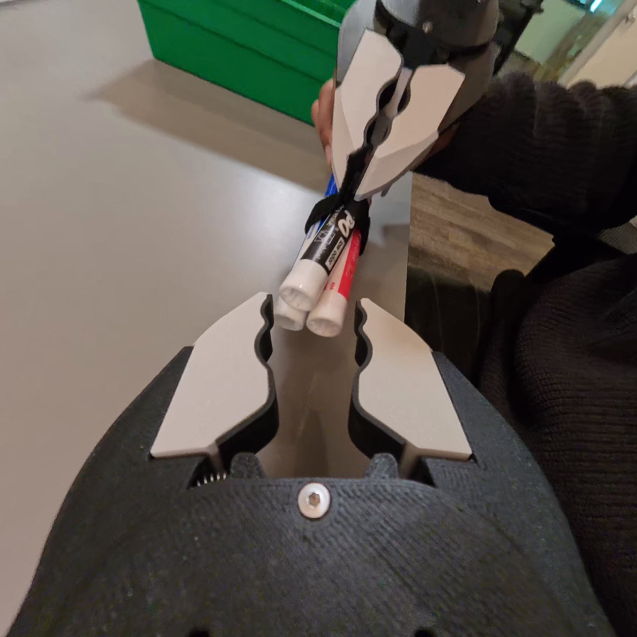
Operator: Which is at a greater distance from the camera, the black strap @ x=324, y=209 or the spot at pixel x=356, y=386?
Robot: the black strap @ x=324, y=209
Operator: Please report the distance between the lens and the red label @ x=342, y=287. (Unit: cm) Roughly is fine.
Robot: 14 cm
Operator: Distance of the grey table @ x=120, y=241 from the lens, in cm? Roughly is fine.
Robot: 20 cm
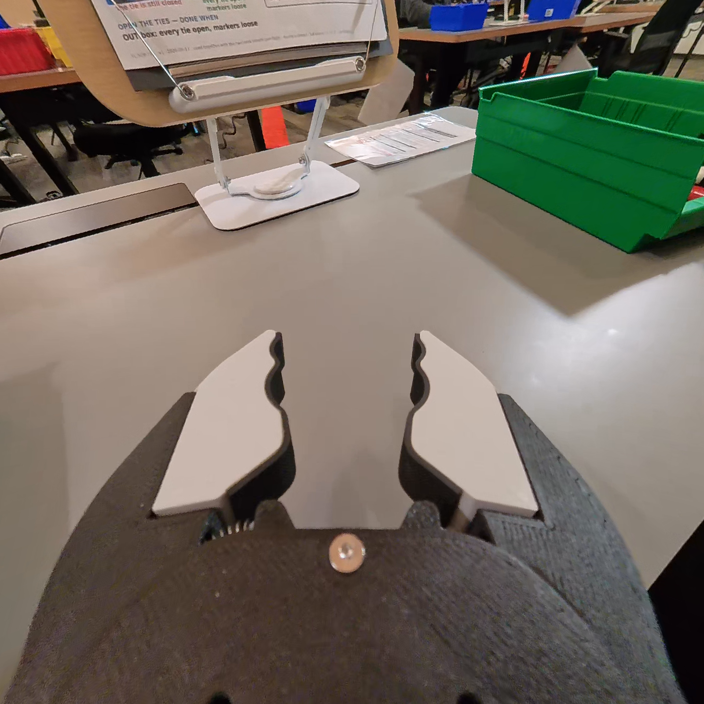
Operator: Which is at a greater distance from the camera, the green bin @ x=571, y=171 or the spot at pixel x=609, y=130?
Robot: the green bin @ x=571, y=171
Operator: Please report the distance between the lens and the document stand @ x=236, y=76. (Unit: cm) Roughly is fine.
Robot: 29 cm
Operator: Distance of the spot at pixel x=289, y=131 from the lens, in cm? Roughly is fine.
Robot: 318 cm
